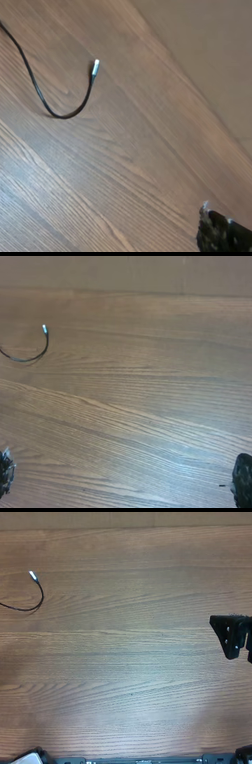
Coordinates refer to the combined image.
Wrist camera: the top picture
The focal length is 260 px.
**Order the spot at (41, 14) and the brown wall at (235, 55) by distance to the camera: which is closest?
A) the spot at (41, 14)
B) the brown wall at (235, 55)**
A

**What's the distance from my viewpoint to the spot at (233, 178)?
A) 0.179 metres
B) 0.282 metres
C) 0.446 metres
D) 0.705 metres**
D

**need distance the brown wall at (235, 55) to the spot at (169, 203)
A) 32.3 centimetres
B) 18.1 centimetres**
A

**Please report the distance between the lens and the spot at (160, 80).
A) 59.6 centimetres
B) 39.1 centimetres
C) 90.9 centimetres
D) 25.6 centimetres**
A

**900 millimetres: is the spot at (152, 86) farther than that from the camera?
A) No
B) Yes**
A

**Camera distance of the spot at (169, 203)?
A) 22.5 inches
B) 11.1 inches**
A

